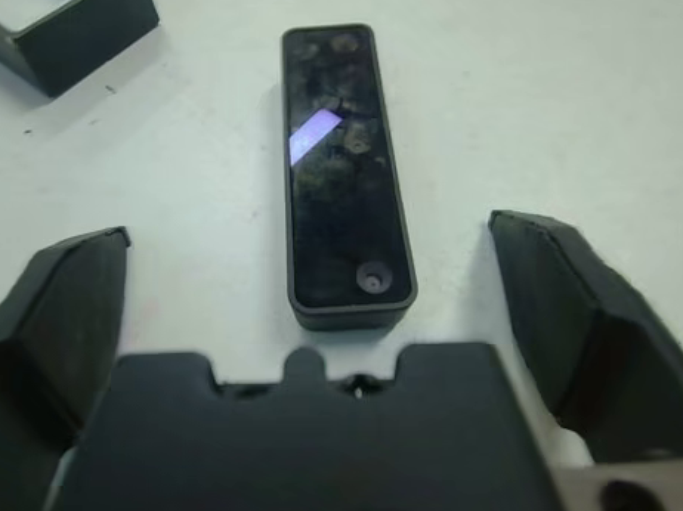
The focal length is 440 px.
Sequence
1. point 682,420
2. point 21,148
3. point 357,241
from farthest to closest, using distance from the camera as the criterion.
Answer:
1. point 21,148
2. point 357,241
3. point 682,420

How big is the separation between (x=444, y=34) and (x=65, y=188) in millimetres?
130

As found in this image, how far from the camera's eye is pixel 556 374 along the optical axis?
8.7 centimetres

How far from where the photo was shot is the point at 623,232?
0.12 meters

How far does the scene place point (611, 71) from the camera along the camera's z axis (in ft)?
0.47

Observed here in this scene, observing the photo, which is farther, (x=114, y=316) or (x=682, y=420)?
(x=114, y=316)

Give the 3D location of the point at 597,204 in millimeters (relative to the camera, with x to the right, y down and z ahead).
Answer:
(68, -14, 121)

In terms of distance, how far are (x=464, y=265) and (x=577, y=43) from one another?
9.3 centimetres

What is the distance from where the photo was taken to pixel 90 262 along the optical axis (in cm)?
9.3

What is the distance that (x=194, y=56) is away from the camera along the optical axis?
5.71 inches

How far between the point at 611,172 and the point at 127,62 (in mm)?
154

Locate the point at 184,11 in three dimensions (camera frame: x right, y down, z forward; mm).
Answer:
(-57, -89, 155)

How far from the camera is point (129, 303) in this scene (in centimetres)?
10.6

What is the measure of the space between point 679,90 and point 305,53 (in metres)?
0.12

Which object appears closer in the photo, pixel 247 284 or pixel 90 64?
pixel 247 284

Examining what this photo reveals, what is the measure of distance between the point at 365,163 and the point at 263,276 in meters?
0.04

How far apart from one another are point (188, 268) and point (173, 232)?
0.01 m

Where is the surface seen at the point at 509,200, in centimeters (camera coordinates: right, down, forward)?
(4.5, -1.5, 12.1)

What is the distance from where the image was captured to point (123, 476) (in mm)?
47

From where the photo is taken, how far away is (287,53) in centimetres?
12.1

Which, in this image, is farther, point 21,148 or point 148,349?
point 21,148

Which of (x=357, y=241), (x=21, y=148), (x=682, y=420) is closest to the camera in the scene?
(x=682, y=420)

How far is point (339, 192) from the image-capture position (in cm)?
10.0
